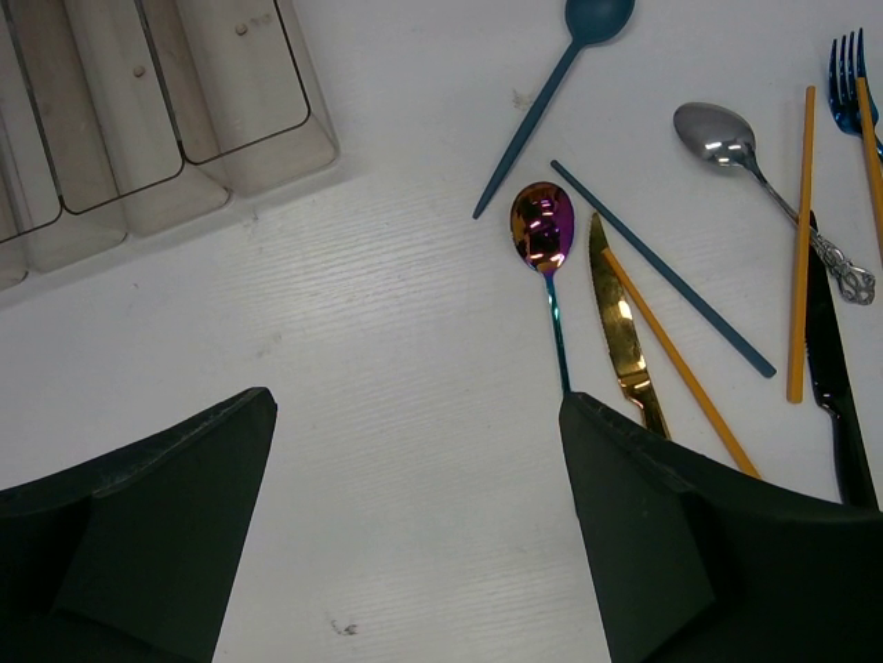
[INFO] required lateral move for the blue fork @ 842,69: Right
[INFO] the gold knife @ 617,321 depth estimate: 330 millimeters
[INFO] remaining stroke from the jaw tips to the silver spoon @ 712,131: 219 millimeters
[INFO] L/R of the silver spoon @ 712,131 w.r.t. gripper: Right
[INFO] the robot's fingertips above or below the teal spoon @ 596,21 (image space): Below
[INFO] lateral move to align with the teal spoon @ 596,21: Right: 104 millimeters
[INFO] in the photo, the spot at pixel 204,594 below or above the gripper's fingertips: Below
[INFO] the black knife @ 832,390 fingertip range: 292 millimeters
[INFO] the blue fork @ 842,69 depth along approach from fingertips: 253 millimeters
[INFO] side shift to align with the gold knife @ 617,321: Right: 116 millimeters
